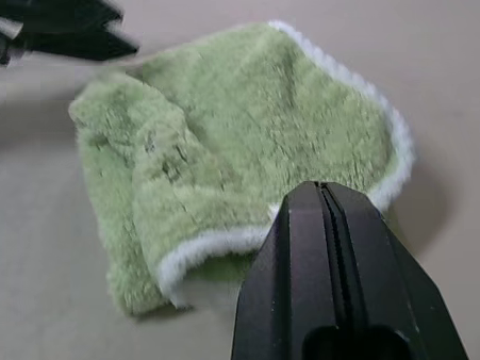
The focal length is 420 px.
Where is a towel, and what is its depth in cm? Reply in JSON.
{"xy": [211, 196], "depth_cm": 13.7}
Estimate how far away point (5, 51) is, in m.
0.237
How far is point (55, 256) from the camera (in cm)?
19.8
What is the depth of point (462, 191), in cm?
18.9
